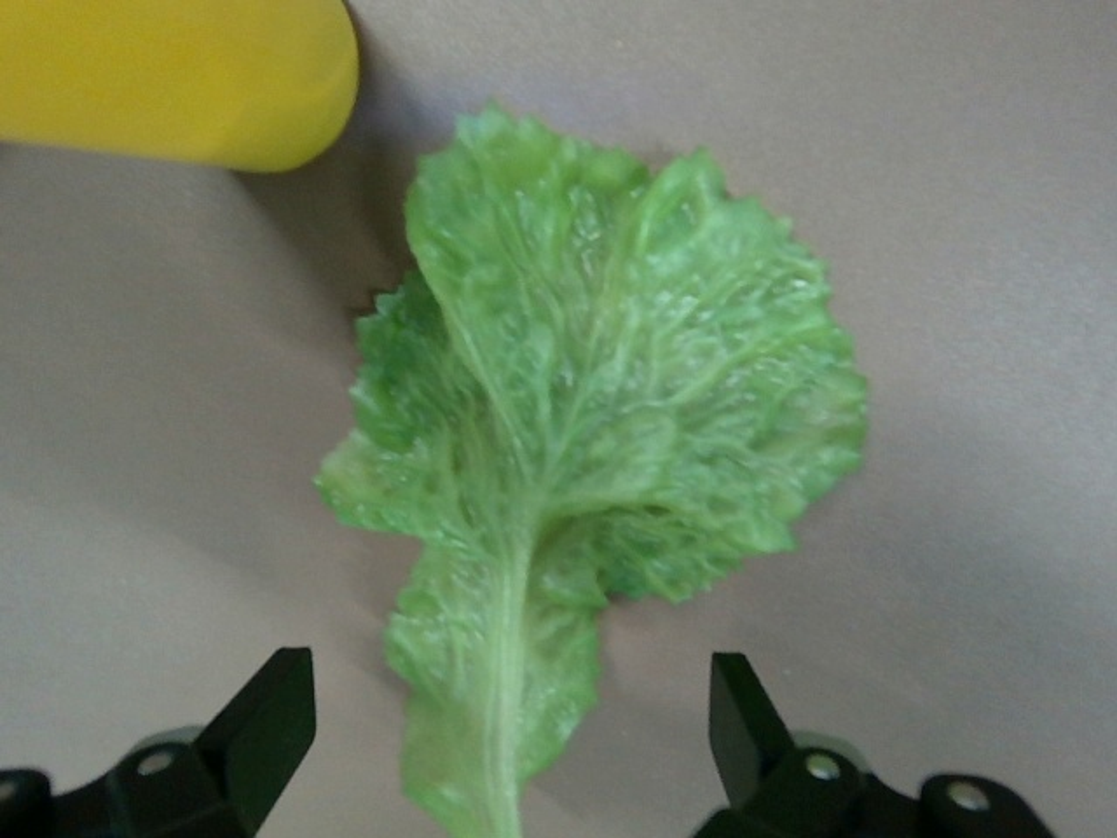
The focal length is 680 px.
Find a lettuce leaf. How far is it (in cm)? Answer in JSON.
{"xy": [611, 384], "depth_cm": 14.6}
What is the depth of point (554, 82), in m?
0.148
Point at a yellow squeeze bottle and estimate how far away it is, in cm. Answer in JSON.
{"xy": [222, 82], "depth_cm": 11.0}
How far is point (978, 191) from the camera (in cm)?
14.2
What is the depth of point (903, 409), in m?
0.157
